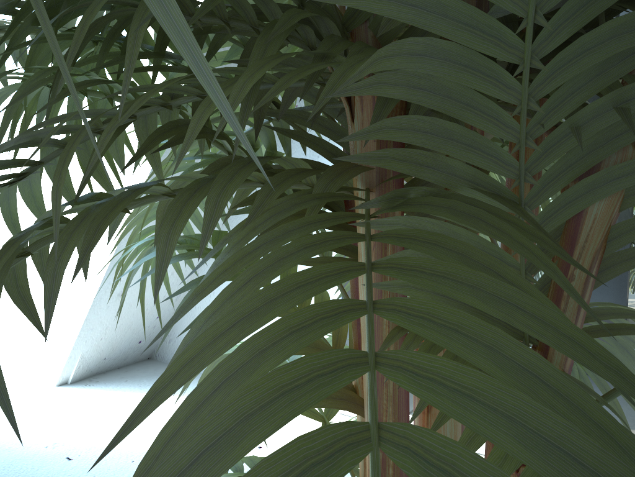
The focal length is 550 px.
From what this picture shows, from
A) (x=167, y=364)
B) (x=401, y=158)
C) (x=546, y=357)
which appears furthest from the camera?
(x=167, y=364)

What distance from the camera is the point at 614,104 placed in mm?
221

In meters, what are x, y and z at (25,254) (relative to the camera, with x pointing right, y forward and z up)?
(-0.16, 0.29, -0.01)

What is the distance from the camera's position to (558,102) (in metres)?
0.22

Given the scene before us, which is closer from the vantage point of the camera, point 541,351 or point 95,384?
point 541,351

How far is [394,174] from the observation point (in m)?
0.30

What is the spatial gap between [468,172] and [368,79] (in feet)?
0.24

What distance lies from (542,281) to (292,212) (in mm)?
132

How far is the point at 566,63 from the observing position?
0.21 meters

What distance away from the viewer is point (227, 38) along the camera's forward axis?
1.22 feet

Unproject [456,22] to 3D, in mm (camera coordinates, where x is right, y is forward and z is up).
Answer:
(50, 198, 78)

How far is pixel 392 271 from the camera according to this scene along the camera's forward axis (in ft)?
0.66

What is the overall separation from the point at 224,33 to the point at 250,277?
0.67 ft

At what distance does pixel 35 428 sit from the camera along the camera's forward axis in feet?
5.72

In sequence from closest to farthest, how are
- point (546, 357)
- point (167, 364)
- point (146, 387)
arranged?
point (546, 357)
point (146, 387)
point (167, 364)

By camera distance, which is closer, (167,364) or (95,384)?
(95,384)

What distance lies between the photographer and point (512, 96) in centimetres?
22

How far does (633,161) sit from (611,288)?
1.28m

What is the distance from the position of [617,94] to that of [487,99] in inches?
2.0

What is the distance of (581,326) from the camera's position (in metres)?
0.28

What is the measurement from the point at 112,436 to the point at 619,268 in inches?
67.6

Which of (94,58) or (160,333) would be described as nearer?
(160,333)

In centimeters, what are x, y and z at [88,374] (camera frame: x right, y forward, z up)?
(-92, 220, -54)
